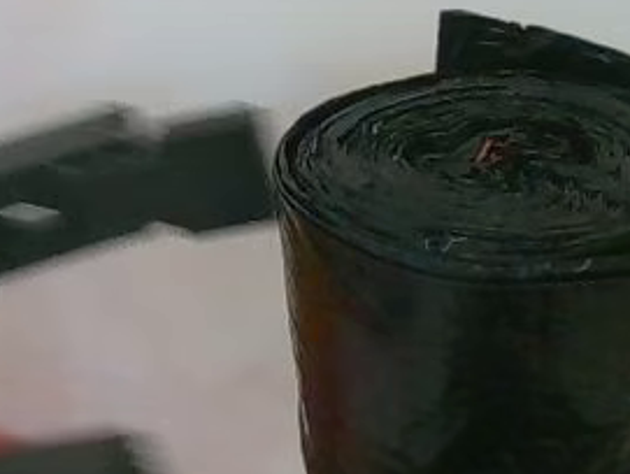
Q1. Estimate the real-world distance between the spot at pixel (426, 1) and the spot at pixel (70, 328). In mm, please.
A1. 218mm.

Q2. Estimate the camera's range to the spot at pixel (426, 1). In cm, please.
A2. 21.1cm.

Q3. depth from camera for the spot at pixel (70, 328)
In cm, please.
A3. 36.9cm.

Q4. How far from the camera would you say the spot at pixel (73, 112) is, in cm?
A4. 30.6cm.

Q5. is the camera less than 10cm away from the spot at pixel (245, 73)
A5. No.

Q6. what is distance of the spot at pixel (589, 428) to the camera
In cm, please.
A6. 8.7cm.

